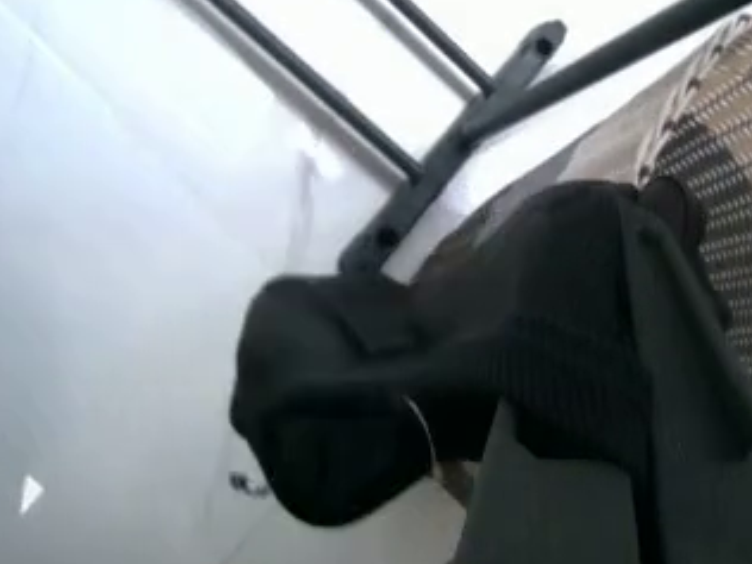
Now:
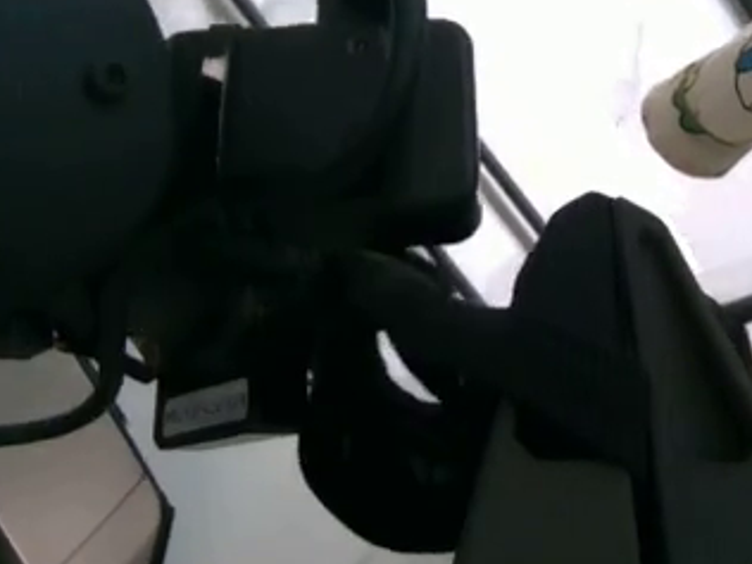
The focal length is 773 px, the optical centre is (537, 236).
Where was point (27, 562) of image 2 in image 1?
out of view
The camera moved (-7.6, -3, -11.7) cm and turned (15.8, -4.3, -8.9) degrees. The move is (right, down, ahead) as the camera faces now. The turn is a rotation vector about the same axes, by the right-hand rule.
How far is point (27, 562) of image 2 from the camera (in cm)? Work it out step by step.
In image 1: out of view, so can't triangulate
Depth by eye ≈ 47.6 cm
